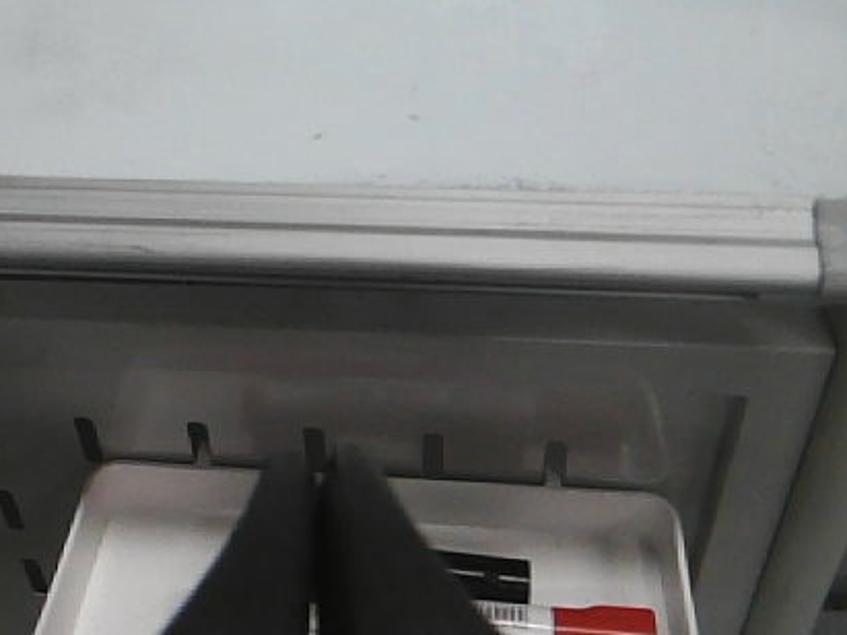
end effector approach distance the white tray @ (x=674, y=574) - 164mm
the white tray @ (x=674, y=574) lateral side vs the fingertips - Right
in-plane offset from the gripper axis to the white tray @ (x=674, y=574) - Right 110mm and down 137mm
